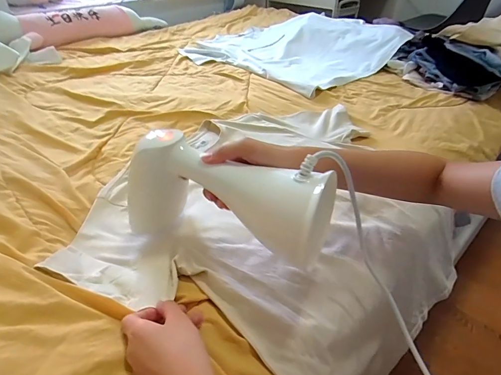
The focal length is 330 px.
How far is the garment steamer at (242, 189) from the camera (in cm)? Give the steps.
Opposite edges: (128, 176), (331, 218)
True size ~ 26.9 cm
Size in pixels = sqrt((331 - 128)**2 + (218 - 176)**2) = 207 px
Depth = focal length * true size / size in pixels = 330 * 26.9 / 207 = 42.9 cm
